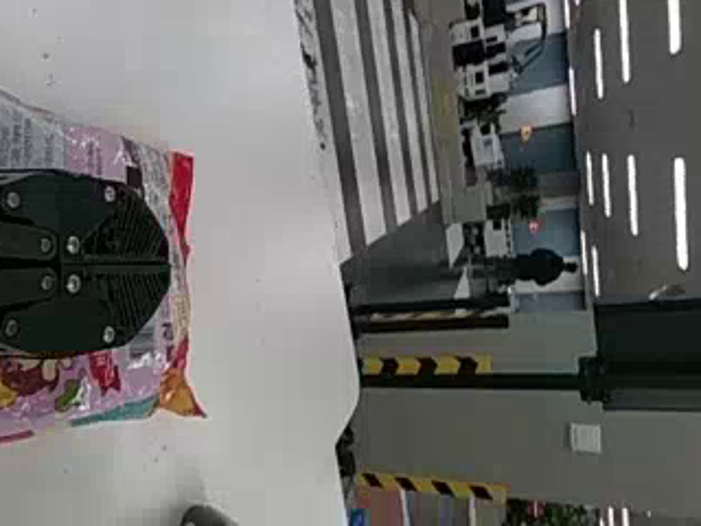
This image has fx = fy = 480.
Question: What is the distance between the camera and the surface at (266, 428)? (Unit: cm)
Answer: 44.7 centimeters

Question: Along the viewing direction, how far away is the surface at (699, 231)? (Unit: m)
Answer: 5.210 meters

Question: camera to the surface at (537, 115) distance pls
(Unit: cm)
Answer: 1420.3 centimeters

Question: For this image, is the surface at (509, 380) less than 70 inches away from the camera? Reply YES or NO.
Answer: YES

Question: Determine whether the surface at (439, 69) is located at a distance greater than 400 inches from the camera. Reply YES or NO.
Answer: NO

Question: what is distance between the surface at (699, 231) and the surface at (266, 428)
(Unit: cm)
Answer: 606.4 centimeters

